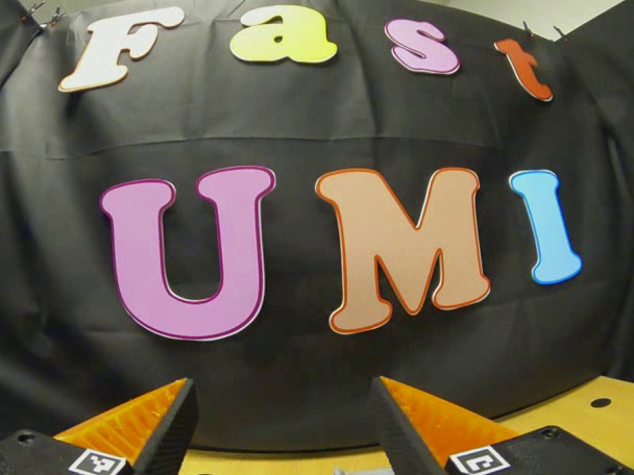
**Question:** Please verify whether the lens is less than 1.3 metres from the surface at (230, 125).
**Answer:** yes

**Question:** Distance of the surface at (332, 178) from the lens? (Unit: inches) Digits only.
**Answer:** 22.1

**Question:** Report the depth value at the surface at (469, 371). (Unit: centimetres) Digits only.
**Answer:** 55.8

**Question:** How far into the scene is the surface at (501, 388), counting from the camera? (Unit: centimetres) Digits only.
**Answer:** 54.2

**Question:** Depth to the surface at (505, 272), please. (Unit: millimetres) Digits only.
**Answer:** 581

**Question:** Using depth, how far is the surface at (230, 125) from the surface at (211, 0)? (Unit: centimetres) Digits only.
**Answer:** 47.2

